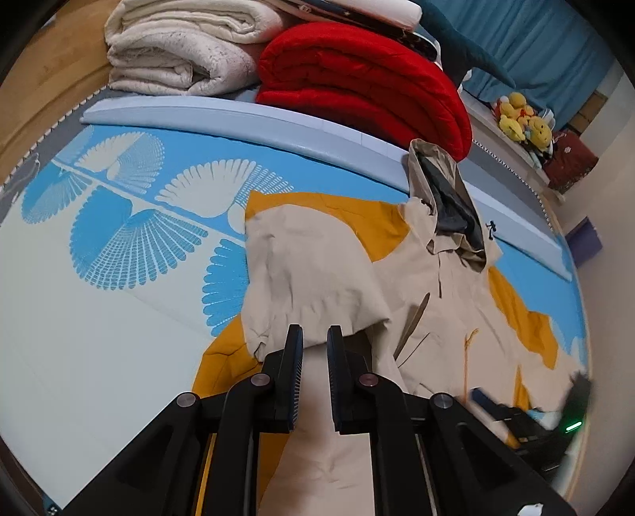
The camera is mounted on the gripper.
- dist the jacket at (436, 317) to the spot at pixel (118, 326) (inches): 17.4
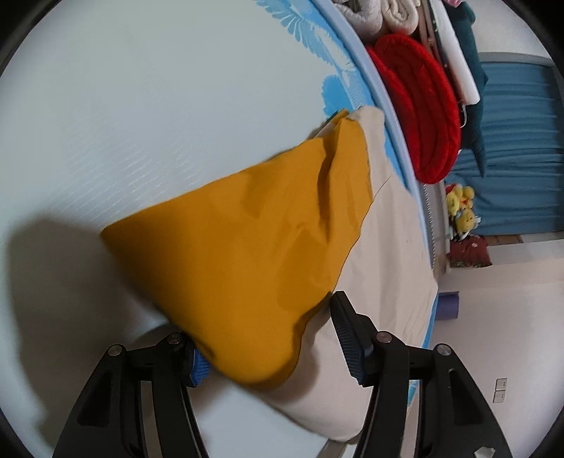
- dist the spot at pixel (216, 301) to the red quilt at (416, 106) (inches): 31.4
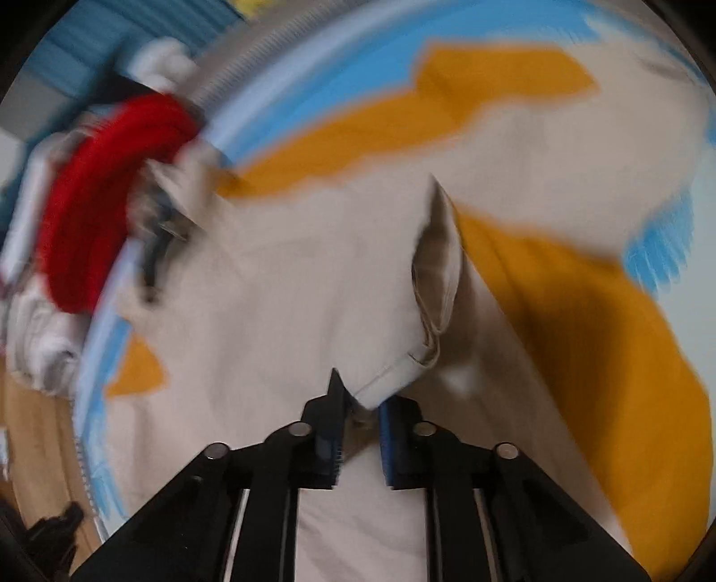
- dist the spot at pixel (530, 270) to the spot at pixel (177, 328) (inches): 11.8
